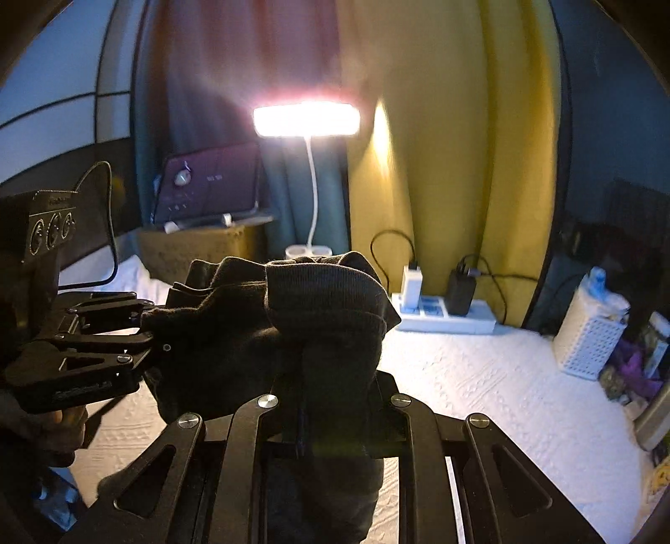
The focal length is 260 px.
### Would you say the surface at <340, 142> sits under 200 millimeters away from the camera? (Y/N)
N

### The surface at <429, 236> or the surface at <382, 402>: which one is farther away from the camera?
the surface at <429, 236>

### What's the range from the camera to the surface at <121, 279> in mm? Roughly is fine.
around 377 millimeters

